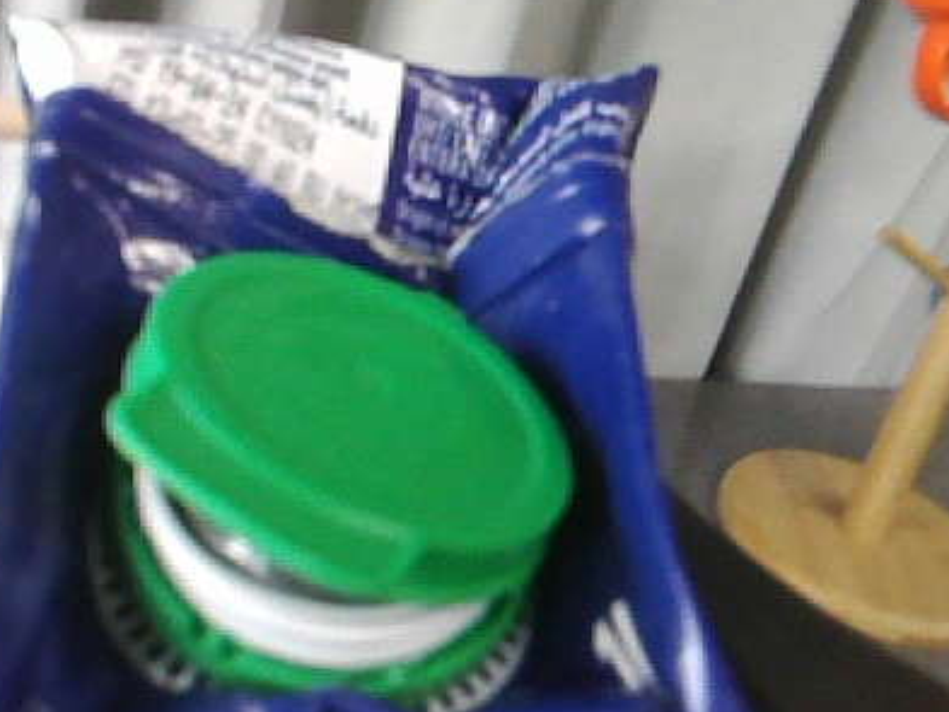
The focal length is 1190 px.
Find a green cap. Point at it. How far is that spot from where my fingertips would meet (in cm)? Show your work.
Where the fingertips would meet: at (345, 564), depth ≈ 11.6 cm
Green cap: at (319, 406), depth ≈ 7.5 cm
Ahead = object depth - fingertip depth = 7.5 - 11.6 = -4.1 cm
Right of the fingertips ≈ -0.1 cm
Down from the fingertips ≈ -2.2 cm
Distance = √(ahead² + right² + down²) = √((-4.1)² + (-0.1)² + (-2.2)²) = 4.7 cm
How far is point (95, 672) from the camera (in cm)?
7.4
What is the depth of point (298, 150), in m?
0.11
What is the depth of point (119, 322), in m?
0.09
